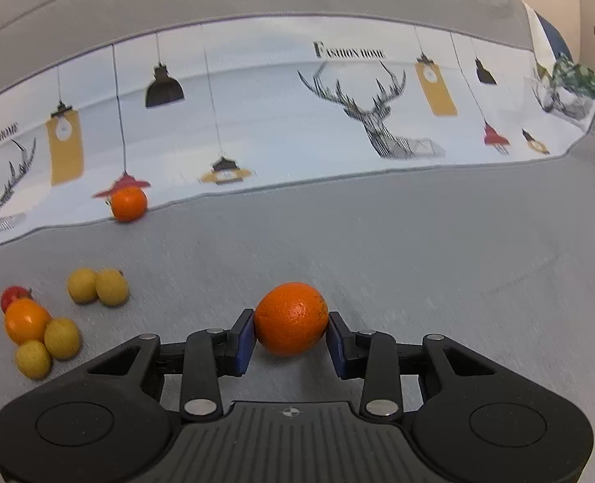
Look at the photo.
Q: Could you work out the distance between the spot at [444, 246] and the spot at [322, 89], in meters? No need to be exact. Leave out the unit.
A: 0.31
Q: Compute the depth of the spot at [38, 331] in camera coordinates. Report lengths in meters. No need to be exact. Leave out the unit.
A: 0.14
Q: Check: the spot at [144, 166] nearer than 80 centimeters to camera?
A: yes
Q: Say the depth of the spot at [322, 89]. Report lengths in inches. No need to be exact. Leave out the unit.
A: 16
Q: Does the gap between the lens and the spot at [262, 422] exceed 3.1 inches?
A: no
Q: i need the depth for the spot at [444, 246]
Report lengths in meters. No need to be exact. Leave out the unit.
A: 0.24
